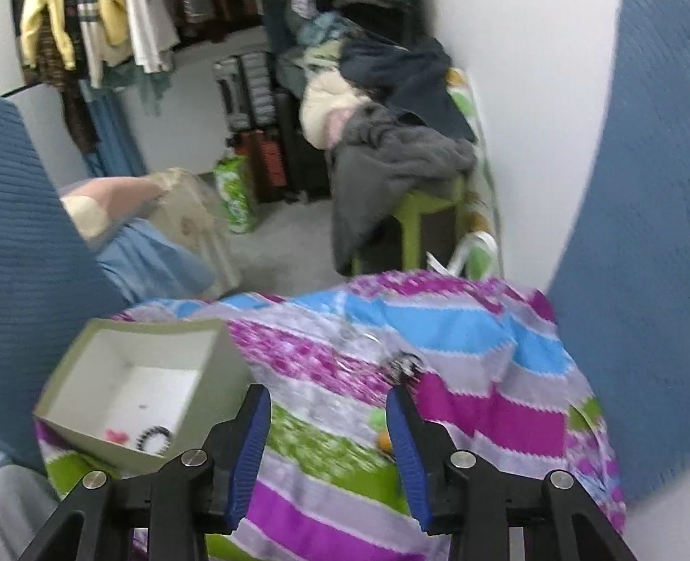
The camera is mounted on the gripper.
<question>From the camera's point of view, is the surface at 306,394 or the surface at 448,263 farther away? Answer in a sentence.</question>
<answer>I'd go with the surface at 448,263.</answer>
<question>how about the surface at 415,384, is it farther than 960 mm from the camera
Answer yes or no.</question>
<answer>no</answer>
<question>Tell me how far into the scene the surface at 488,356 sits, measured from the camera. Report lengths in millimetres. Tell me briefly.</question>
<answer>Around 395 mm.</answer>
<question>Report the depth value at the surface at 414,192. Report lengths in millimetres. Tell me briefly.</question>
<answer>Maybe 750 mm.</answer>
